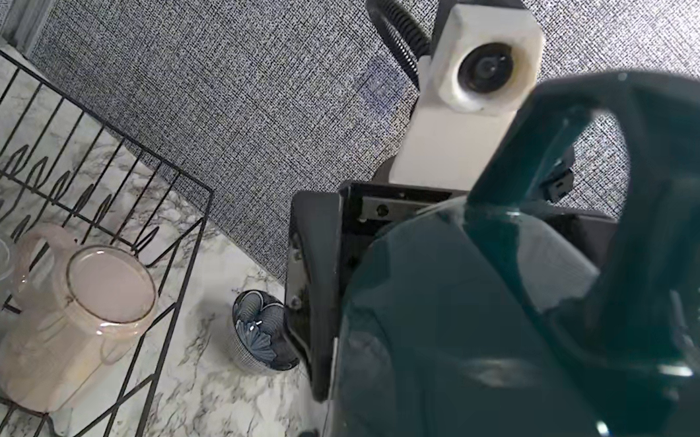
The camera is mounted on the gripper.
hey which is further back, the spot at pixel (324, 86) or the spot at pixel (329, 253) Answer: The spot at pixel (324, 86).
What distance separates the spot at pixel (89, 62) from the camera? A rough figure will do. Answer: 730mm.
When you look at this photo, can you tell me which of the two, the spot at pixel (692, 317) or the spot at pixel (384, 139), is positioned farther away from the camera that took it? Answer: The spot at pixel (384, 139).
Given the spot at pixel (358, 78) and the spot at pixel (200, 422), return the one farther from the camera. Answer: The spot at pixel (358, 78).
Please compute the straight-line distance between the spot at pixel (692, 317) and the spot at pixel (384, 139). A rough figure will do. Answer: 674mm.
